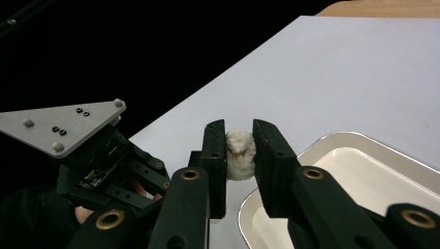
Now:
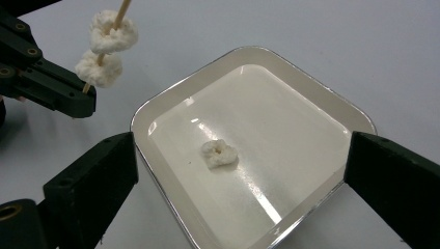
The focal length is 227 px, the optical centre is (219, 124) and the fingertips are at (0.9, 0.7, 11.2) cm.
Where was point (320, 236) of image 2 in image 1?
out of view
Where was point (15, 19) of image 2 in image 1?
[155, 159]
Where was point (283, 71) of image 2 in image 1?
[380, 153]
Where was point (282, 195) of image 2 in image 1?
out of view
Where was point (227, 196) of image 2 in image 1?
out of view
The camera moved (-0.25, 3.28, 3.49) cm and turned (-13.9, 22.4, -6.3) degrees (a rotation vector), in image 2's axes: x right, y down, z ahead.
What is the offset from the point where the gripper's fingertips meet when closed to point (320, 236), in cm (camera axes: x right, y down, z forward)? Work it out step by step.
In image 1: out of view, so can't triangulate
Depth by eye ≈ 14.2 cm
Right of the camera = (x − centre x) × depth ÷ focal length = (320 − 219) × 14.2 ÷ 227 = 6.3 cm
Down from the camera = (y − centre y) × depth ÷ focal length = (236 − 124) × 14.2 ÷ 227 = 7.0 cm
Offset = (right, down, depth) − fingertips = (6.3, 7.0, 14.2) − (0.9, 0.7, 11.2) = (5.4, 6.3, 3.0) cm
Between the fingers? no
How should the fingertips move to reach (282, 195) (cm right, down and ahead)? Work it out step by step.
In image 1: out of view, so can't triangulate
Depth by eye ≈ 15.6 cm
Right of the camera = (x − centre x) × depth ÷ focal length = (282 − 219) × 15.6 ÷ 227 = 4.3 cm
Down from the camera = (y − centre y) × depth ÷ focal length = (195 − 124) × 15.6 ÷ 227 = 4.9 cm
Offset = (right, down, depth) − fingertips = (4.3, 4.9, 15.6) − (0.9, 0.7, 11.2) = (3.4, 4.2, 4.4) cm
Between the fingers? no
